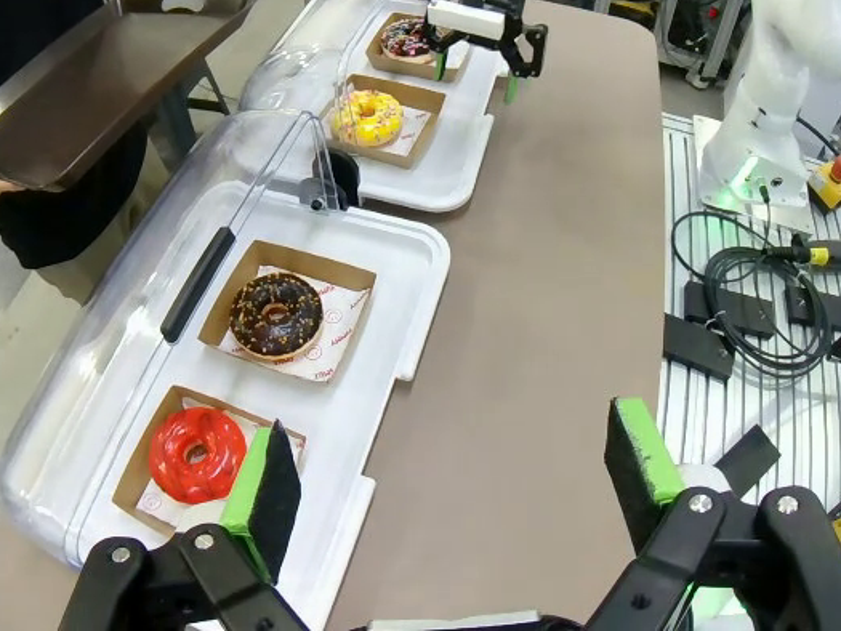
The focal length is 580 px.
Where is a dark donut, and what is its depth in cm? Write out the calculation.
Location: (276, 319)
Edges: (243, 347), (307, 284)
Apparent size = sqrt((307 - 243)^2 + (347 - 284)^2) = 90 px
True size ≈ 9.0 cm
Distance = focal length * true size / apparent size = 580 * 9.0 / 90 = 58.0 cm
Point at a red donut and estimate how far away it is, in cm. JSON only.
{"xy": [197, 450], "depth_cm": 47.9}
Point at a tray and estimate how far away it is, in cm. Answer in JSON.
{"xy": [122, 55], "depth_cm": 54.1}
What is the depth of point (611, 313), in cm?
59.1
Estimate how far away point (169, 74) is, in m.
0.515
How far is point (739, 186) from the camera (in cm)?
85.2
